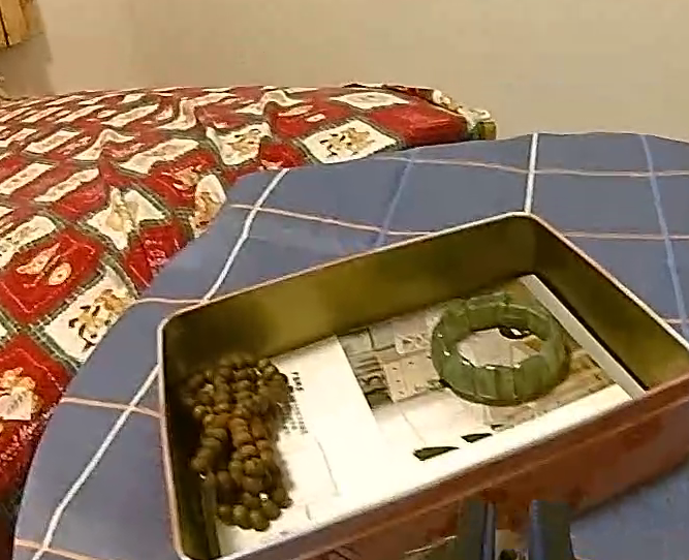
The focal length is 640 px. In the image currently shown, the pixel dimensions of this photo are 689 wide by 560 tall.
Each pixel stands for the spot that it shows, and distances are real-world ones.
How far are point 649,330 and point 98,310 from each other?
14.03 inches

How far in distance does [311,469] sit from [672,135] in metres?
1.359

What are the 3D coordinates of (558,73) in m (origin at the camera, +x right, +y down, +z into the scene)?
(0.489, -0.508, 1.415)

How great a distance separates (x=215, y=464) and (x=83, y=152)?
667 millimetres

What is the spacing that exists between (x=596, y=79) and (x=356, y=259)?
1.279 m

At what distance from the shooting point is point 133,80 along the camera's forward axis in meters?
2.458

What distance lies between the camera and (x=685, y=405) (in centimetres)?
20.5

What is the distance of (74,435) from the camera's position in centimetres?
30.3

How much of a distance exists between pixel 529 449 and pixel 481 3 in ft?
4.845

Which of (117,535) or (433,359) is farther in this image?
(433,359)

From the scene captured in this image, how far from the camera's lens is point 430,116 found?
66.4 cm

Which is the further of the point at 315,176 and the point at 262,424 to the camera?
the point at 315,176

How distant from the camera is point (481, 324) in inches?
12.56

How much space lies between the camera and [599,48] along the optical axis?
4.325ft

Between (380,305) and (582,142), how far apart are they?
27.1cm

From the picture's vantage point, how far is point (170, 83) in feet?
7.636

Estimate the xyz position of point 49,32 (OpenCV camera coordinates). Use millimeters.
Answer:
(-1174, -943, 2118)

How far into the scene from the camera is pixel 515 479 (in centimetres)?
19.7

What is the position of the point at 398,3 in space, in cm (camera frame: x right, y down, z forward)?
(10.8, -73.7, 158.5)

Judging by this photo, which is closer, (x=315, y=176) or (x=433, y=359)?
(x=433, y=359)

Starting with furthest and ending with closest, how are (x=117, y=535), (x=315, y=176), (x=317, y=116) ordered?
1. (x=317, y=116)
2. (x=315, y=176)
3. (x=117, y=535)

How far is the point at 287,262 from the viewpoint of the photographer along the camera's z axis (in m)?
0.408

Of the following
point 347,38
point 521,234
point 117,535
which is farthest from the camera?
point 347,38
